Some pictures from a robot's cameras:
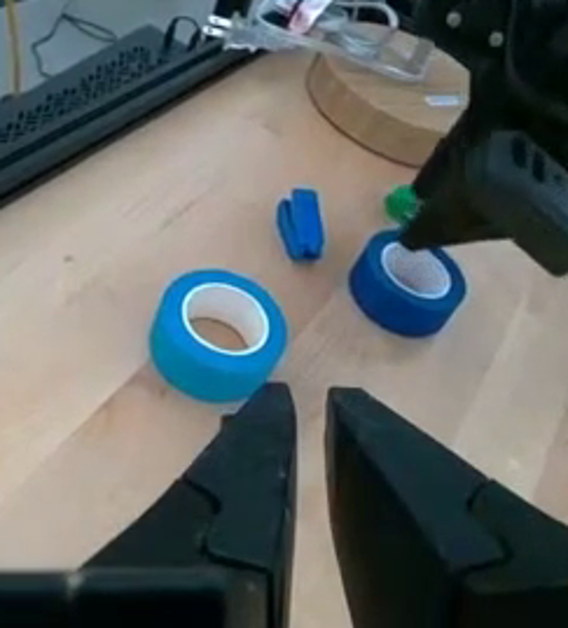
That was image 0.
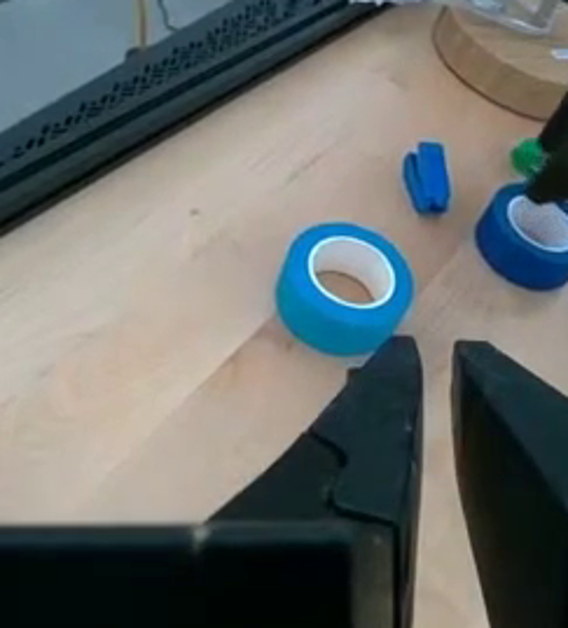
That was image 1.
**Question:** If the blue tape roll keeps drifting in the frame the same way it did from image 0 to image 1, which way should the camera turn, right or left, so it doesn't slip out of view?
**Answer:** right

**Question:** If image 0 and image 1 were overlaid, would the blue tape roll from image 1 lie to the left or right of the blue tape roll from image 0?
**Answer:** right

